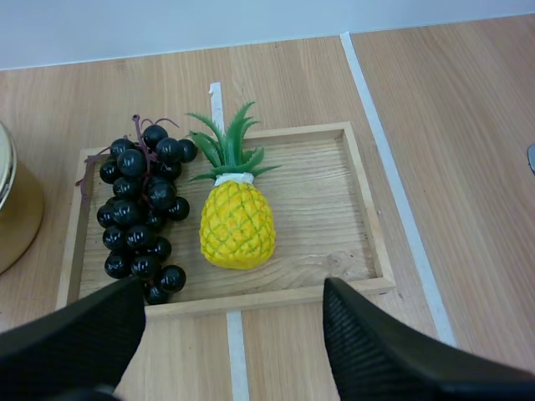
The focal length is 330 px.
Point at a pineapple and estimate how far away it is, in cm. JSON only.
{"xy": [236, 234], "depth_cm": 22.5}
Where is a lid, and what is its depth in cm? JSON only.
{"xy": [8, 154], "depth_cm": 24.7}
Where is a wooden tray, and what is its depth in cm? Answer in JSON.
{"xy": [329, 234], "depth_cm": 28.4}
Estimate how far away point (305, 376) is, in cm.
24.5
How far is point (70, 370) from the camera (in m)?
0.07
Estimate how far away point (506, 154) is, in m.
0.32
